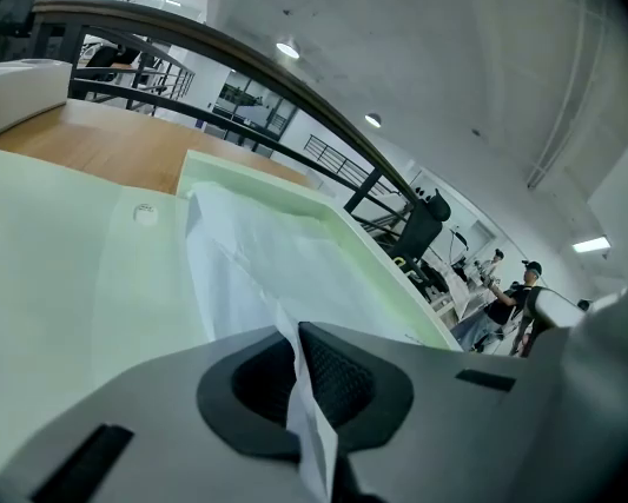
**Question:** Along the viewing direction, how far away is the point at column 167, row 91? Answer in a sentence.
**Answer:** Measured from the camera, the point at column 167, row 91 is 71.1 inches away.

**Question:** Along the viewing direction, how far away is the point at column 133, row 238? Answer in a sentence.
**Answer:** Measured from the camera, the point at column 133, row 238 is 3.7 inches away.

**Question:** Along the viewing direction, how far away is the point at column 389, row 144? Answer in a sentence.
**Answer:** Measured from the camera, the point at column 389, row 144 is 189.3 inches away.

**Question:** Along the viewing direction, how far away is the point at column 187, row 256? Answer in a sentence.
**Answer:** Measured from the camera, the point at column 187, row 256 is 4.7 inches away.

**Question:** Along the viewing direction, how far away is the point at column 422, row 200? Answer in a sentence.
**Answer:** Measured from the camera, the point at column 422, row 200 is 48.7 inches away.

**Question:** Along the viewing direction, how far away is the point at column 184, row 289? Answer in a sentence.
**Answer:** Measured from the camera, the point at column 184, row 289 is 4.1 inches away.

